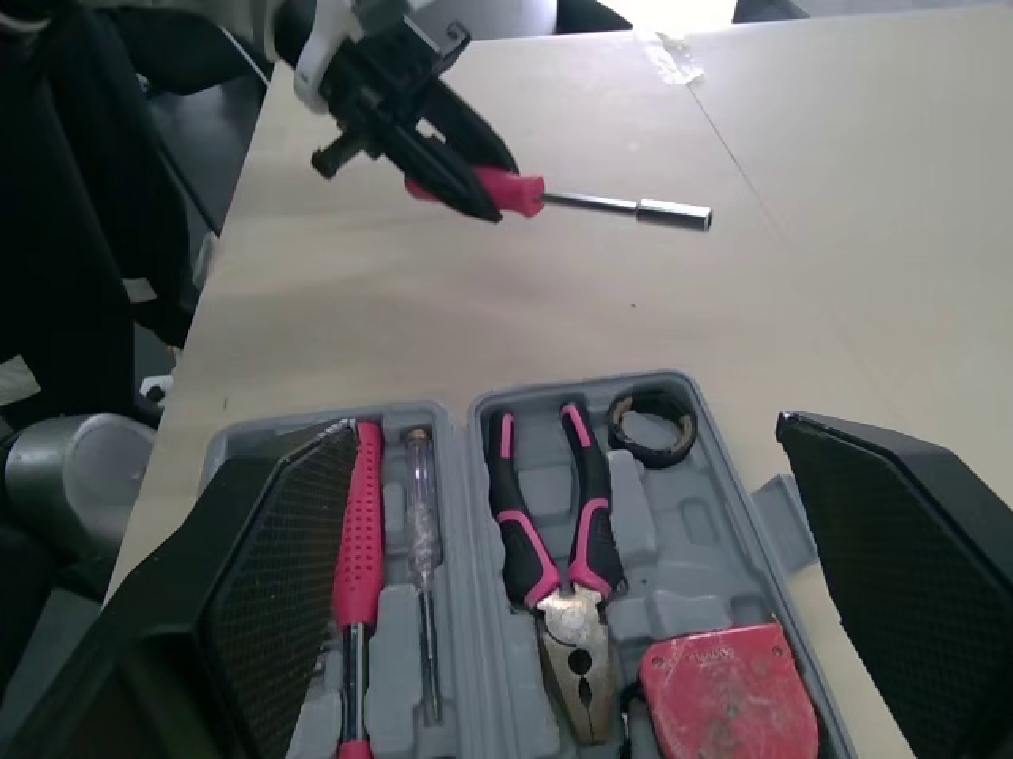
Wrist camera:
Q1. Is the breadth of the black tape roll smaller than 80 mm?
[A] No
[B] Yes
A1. B

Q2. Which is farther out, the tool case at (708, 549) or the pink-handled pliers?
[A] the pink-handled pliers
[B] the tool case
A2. B

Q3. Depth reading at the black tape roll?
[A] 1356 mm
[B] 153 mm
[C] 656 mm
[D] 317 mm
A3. D

